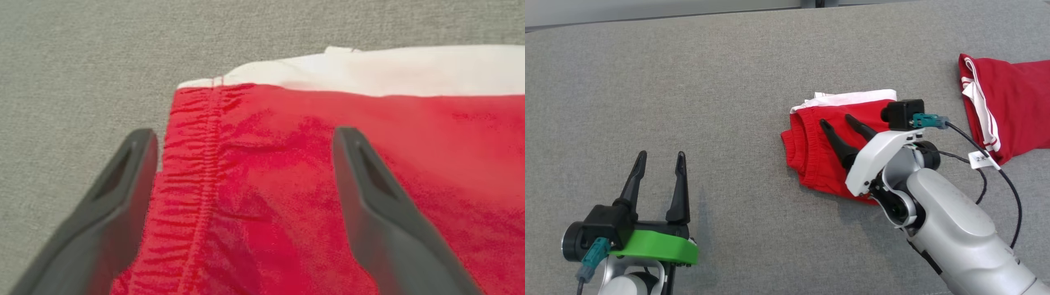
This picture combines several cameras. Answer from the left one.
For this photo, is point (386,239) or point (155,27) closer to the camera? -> point (386,239)
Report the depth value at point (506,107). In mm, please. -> 155 millimetres
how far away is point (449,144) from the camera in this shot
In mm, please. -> 150 millimetres
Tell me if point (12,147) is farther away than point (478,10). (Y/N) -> Y
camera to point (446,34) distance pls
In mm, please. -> 187 millimetres
